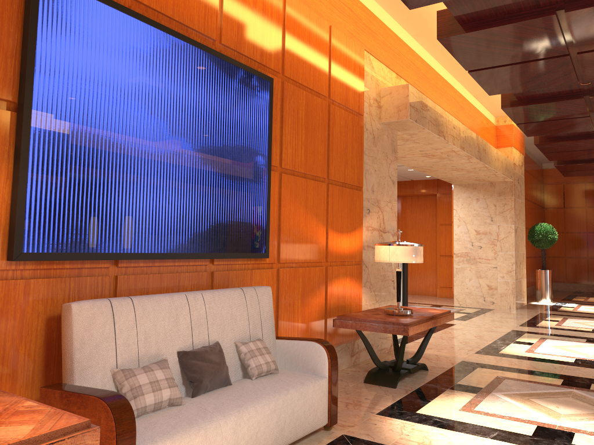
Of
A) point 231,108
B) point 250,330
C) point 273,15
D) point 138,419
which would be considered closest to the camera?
point 138,419

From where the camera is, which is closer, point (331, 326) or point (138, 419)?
point (138, 419)

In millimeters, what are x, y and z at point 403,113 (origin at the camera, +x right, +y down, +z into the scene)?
(1249, -1042, 6031)

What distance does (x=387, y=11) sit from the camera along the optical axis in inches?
253

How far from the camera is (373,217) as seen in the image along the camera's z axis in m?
5.93

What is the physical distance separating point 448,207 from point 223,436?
1149 centimetres

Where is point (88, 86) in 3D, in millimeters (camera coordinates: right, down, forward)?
(-1114, -620, 2746)

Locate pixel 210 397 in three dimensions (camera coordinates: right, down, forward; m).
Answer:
(-0.47, 1.06, 2.78)

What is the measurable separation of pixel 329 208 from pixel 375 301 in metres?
1.54

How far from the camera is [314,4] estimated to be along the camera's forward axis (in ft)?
16.1

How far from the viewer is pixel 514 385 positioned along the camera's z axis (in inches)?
186

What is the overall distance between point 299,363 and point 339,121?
2.57 metres

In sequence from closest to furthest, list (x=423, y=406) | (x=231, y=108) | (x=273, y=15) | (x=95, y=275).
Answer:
(x=95, y=275) < (x=231, y=108) < (x=423, y=406) < (x=273, y=15)

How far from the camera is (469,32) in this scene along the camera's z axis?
4866mm

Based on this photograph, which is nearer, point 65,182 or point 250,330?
point 65,182

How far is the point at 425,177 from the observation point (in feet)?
39.8

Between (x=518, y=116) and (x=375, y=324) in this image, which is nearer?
(x=375, y=324)

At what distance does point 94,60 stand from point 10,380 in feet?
5.47

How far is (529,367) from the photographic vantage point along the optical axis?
5472 millimetres

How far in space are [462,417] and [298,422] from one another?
1424mm

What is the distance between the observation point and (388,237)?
6277 mm

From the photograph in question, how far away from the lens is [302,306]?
4527 millimetres

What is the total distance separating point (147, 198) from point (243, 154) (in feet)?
3.20
